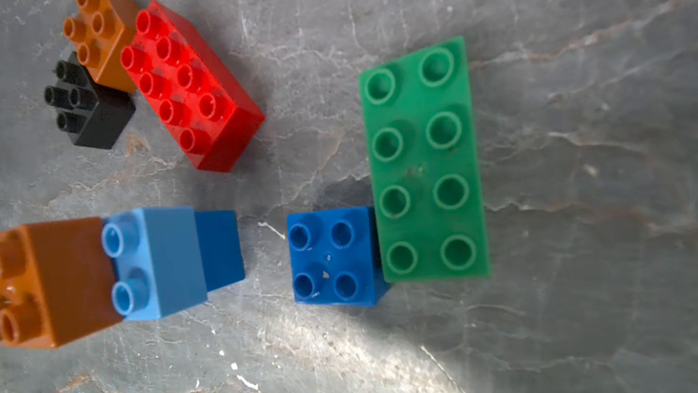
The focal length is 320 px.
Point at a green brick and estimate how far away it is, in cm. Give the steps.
Position in the image: (415, 93)
Edges: (370, 168), (477, 156)
Size in pixels = √((477 - 370)² + (168 - 156)²) = 108 px
Physical size ≈ 3.1 cm
Distance = focal length · physical size / size in pixels = 320 · 3.1 / 108 = 9.2 cm
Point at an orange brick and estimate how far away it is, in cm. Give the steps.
Position in the image: (44, 266)
Edges: (25, 225), (54, 347)
Size in pixels = √((54 - 25)² + (347 - 225)²) = 125 px
Physical size ≈ 3.1 cm
Distance = focal length · physical size / size in pixels = 320 · 3.1 / 125 = 7.9 cm
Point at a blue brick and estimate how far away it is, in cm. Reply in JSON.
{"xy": [332, 238], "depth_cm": 10.8}
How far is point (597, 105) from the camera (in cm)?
9.3
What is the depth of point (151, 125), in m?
0.17
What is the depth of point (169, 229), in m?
0.10
